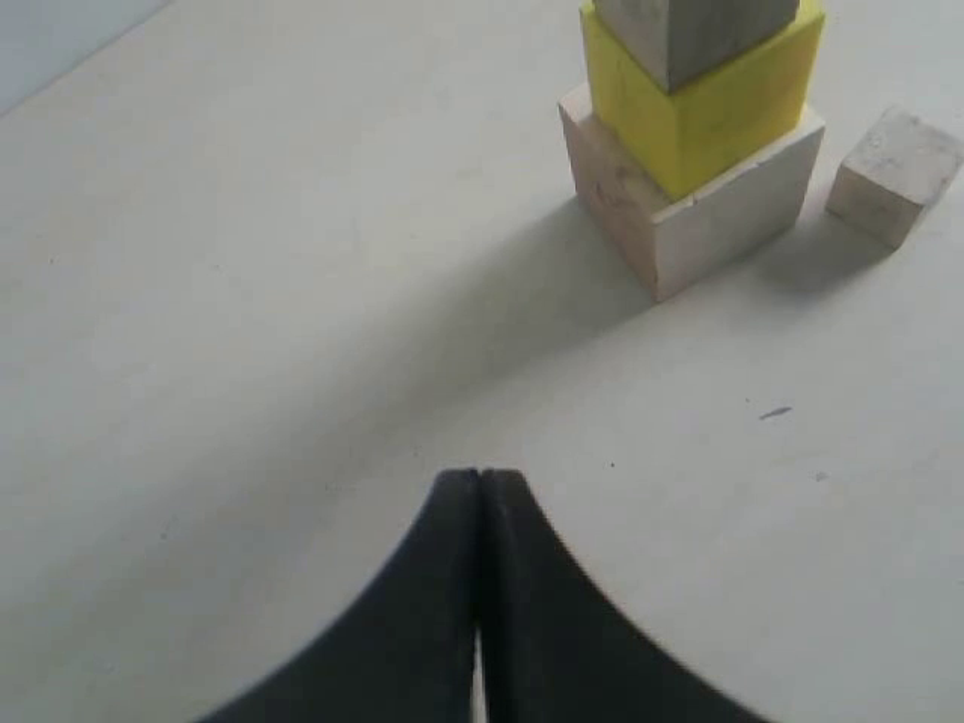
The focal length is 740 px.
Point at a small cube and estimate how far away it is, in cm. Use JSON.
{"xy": [898, 172], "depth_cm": 32.6}
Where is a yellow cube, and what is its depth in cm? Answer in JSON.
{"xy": [690, 134], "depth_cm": 26.7}
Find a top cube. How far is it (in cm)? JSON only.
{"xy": [678, 38], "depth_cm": 23.0}
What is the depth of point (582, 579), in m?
0.09
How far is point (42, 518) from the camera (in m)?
0.41
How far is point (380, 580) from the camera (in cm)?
8.3
